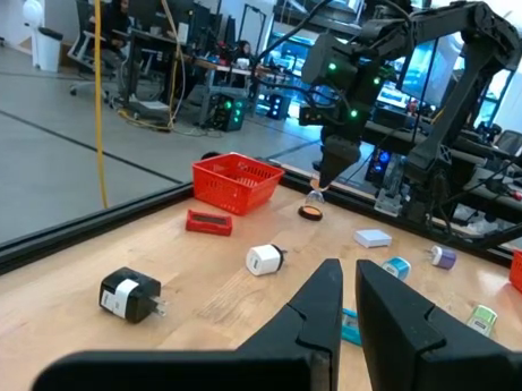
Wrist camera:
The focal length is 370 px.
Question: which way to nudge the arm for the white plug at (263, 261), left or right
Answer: Left

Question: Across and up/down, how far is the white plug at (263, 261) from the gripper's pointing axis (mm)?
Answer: Left: 70 millimetres / down: 150 millimetres

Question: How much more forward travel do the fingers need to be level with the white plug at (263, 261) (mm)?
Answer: 287 millimetres

